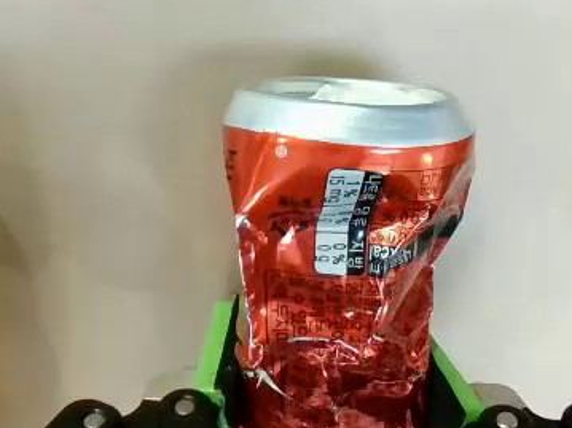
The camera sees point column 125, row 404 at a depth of 16.8 centimeters.
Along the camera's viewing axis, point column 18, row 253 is 14.5 centimeters out.
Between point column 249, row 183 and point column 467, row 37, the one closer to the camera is point column 249, row 183.
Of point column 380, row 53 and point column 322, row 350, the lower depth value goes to point column 322, row 350.
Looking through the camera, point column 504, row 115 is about 15.1 centimeters away.
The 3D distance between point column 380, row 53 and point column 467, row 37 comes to 2.5 centimeters.
